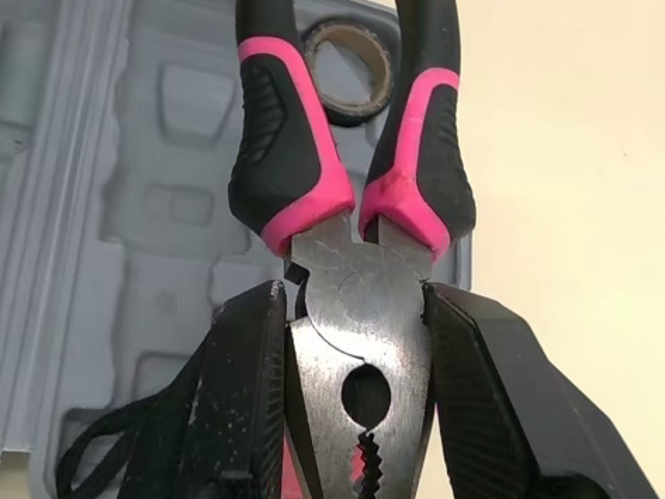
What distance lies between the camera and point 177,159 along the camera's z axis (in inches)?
7.79

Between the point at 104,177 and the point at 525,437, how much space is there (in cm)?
16.2

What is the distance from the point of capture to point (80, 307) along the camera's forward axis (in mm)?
170

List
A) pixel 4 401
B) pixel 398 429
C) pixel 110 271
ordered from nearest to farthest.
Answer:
pixel 398 429 < pixel 4 401 < pixel 110 271

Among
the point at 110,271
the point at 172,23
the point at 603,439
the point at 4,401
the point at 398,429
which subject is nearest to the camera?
the point at 603,439

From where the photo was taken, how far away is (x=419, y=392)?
88 mm

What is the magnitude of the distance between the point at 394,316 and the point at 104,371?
115mm

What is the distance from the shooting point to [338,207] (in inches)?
3.76

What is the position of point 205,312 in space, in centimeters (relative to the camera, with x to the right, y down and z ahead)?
(-4.4, 2.2, 18.9)

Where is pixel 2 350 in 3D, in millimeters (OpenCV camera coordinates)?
(-95, 29, 154)

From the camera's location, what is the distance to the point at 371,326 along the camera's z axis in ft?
0.298

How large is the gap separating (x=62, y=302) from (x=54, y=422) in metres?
0.035

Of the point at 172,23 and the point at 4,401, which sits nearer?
the point at 4,401

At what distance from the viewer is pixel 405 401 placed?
3.44 inches

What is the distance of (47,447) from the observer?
0.508 ft

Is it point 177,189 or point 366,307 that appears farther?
point 177,189

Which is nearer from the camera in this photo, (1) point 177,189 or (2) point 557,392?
(2) point 557,392

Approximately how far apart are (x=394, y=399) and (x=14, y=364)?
12.2 cm

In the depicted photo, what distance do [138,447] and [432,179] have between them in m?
0.066

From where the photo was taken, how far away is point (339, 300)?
0.092 meters

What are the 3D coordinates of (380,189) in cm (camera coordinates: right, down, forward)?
(0.9, -1.1, 10.0)

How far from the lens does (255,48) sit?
104 millimetres

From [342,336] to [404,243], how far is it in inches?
0.82
